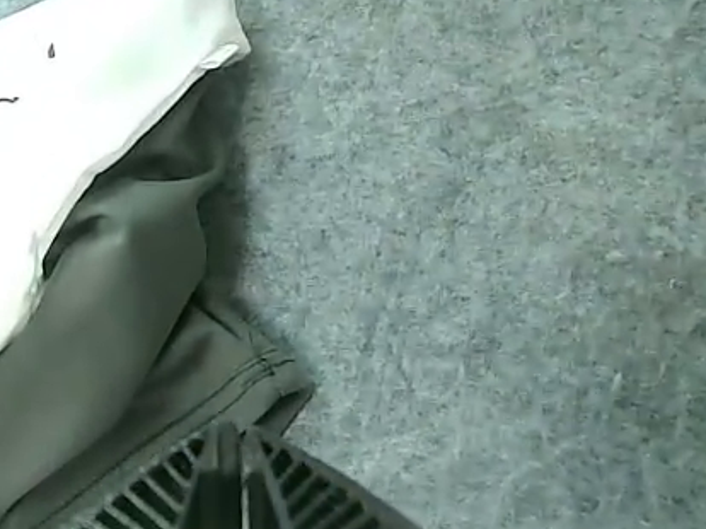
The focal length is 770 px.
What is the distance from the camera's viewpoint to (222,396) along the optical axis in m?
0.27

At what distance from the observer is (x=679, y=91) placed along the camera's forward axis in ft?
0.99

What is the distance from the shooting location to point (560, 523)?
26.2 cm

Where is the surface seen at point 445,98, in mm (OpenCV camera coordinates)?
(36, -65, 314)

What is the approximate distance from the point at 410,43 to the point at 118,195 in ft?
0.46

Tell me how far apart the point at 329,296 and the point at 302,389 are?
3.7 centimetres

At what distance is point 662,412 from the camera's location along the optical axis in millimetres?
270

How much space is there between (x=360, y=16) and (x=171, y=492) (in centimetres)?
25.9

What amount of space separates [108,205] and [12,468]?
0.299 ft

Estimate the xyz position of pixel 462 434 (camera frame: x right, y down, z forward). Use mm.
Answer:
(38, 59, 273)

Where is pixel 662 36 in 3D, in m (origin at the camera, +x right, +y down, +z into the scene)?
(0.114, -0.084, 0.310)

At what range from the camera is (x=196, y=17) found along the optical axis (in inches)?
10.94

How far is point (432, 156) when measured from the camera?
0.31 metres

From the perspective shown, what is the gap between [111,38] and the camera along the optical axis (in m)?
0.25

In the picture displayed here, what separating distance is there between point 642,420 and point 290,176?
154 mm

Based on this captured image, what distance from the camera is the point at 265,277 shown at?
29.8 cm

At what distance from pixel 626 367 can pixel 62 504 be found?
0.20 metres

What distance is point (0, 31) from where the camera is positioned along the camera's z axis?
0.28m
